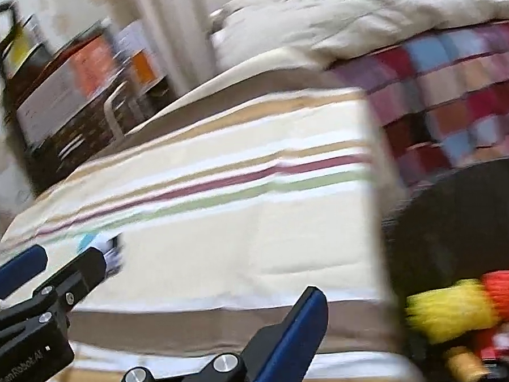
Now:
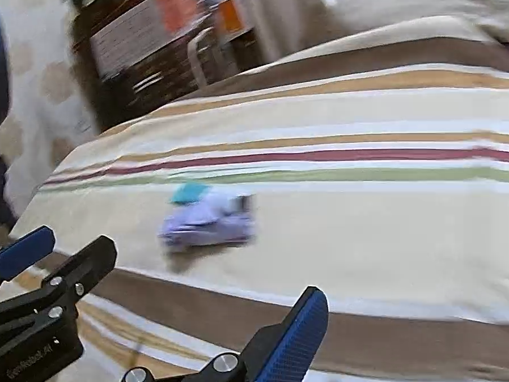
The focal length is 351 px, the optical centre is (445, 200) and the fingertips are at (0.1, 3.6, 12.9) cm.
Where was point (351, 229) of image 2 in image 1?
[175, 250]
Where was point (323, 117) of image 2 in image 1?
[179, 161]
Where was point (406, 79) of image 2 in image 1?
[242, 115]
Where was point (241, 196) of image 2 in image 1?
[113, 237]
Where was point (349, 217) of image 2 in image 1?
[176, 241]
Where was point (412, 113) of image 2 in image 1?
[237, 145]
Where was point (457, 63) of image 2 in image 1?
[281, 92]
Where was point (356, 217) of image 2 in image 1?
[180, 239]
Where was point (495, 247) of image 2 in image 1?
[255, 249]
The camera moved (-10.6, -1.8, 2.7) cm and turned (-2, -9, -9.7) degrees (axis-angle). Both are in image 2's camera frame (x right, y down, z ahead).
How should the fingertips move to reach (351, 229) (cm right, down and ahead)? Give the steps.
Match in image 1: (175, 250)
Lens distortion: too large to triangulate
Estimated depth ≈ 18.6 cm
Right of the camera = (x − centre x) × depth / focal length = (351 − 445) × 18.6 / 351 = -5.0 cm
Down from the camera = (y − centre y) × depth / focal length = (229 − 200) × 18.6 / 351 = 1.5 cm
From the fingertips = (right, down, depth) − fingertips = (-5.0, 1.5, 18.6) − (0.1, 3.6, 12.9) = (-5.1, -2.1, 5.7) cm
Between the fingers? no
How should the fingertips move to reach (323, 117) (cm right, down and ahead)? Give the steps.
Match in image 1: (179, 161)
Lens distortion: too large to triangulate
Estimated depth ≈ 28.1 cm
Right of the camera ≈ -10.4 cm
Down from the camera ≈ -7.2 cm
From the fingertips = (right, down, depth) − fingertips = (-10.4, -7.2, 28.1) − (0.1, 3.6, 12.9) = (-10.5, -10.8, 15.2) cm
Between the fingers? no
